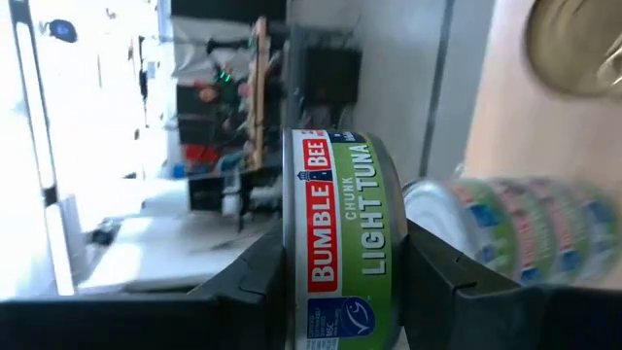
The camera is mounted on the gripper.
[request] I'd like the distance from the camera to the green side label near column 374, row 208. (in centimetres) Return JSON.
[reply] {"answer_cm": 8.5}
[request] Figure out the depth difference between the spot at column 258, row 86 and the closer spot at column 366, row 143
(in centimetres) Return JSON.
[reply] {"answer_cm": 273.2}
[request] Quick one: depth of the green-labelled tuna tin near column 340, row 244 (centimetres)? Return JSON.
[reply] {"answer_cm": 8.0}
